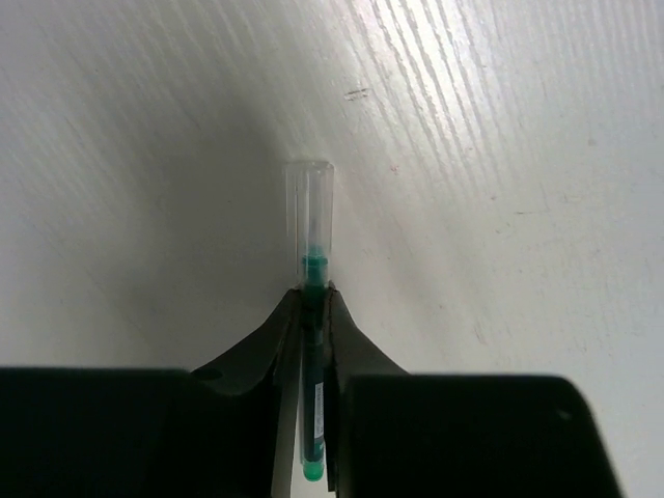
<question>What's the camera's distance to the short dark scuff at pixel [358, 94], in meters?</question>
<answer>0.120m</answer>
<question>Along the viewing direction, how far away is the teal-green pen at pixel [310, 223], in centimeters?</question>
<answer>13.6cm</answer>
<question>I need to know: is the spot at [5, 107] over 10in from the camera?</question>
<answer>No</answer>
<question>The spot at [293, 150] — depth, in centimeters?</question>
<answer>12.6cm</answer>
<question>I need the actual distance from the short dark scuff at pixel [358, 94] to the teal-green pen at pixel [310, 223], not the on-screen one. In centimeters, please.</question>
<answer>4.3cm</answer>
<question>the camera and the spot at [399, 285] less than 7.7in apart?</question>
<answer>Yes</answer>
